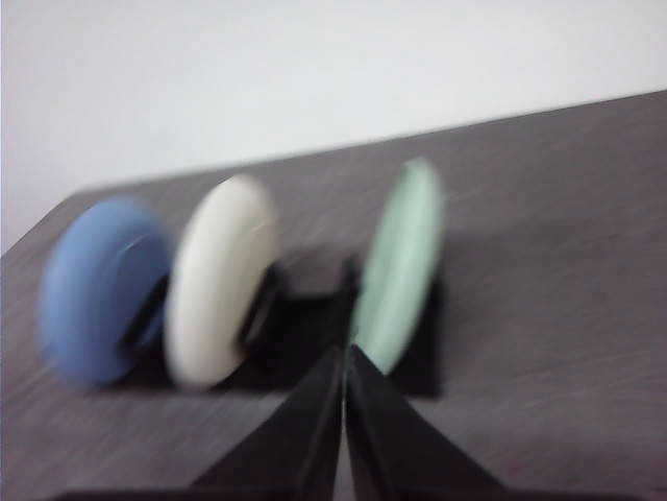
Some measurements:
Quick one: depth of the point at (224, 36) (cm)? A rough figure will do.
72 centimeters from the camera.
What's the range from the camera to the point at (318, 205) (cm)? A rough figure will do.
Estimated at 68 centimeters.
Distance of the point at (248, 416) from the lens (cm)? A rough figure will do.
It's roughly 44 centimeters from the lens.
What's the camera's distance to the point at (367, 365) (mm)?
It's 109 millimeters away.
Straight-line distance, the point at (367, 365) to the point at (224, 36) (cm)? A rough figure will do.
73 centimeters or so.
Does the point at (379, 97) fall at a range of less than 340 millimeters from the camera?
No.
